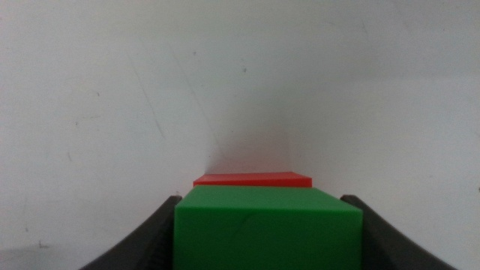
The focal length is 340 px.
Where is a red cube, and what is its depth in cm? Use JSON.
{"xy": [253, 180], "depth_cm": 16.7}
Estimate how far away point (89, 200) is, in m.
0.170
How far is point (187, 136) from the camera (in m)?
0.175
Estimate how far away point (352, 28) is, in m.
0.185
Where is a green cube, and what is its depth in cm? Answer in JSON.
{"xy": [268, 229], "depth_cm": 8.5}
